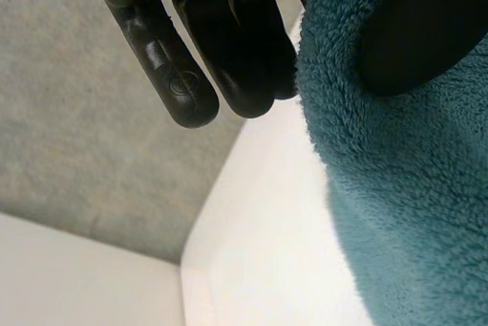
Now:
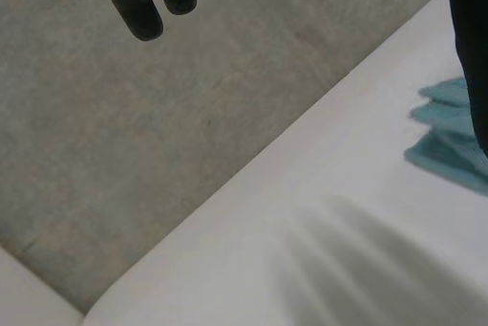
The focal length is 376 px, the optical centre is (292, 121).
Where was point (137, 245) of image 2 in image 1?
[199, 184]
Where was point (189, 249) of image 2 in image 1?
[256, 166]
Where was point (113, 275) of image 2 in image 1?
[188, 221]
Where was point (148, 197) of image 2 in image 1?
[188, 133]
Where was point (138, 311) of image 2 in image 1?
[232, 241]
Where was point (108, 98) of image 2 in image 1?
[98, 44]
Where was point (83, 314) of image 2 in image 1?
[177, 263]
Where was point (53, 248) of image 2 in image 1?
[118, 216]
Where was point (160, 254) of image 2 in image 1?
[227, 183]
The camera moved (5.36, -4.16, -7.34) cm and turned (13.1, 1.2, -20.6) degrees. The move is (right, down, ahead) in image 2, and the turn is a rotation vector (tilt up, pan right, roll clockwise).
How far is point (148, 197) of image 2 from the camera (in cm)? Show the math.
In image 1: (188, 133)
Lens distortion: small
With the camera's turn undone = (188, 133) rotated by (-13.1, -1.2, 20.6) degrees = (164, 179)
Shift in y = 179 − 197 = -18 px
Pixels from centre = 179 − 121 = 58 px
Depth = (focal length × move down − pixels from centre × move ahead) ÷ shift = (376 × (-4.16) − 58 × (-7.34)) ÷ (-18) = (-1564.16 − (-425.72)) ÷ (-18) = -1138.44 ÷ (-18) = 63.2 cm
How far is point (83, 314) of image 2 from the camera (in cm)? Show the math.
In image 1: (177, 263)
Lens distortion: small
With the camera's turn undone = (177, 263) rotated by (-13.1, -1.2, 20.6) degrees = (91, 312)
Shift in x = 91 − 83 = 8 px, too small to triangulate
Depth ≈ 59.9 cm
